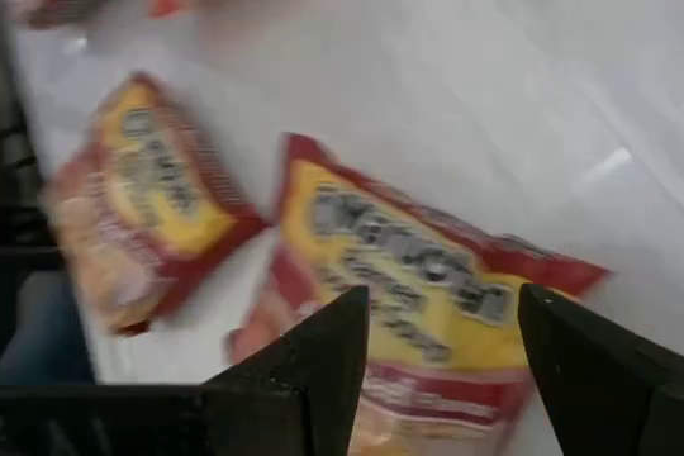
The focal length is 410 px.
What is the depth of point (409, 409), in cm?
13.6
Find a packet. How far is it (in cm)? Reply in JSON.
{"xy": [152, 215], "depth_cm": 22.3}
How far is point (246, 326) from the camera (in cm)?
18.2
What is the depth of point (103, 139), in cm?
25.0
